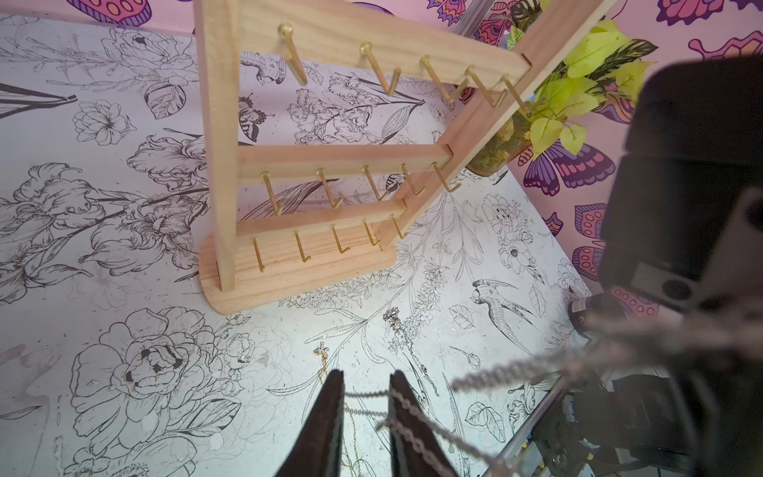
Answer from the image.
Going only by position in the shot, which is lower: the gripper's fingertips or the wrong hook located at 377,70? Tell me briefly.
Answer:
In the shot, the gripper's fingertips appear lower than the wrong hook located at 377,70.
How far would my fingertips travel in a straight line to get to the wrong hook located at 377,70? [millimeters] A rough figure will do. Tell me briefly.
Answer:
Close to 128 mm.
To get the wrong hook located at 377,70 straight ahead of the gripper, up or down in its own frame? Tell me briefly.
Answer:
Move up.
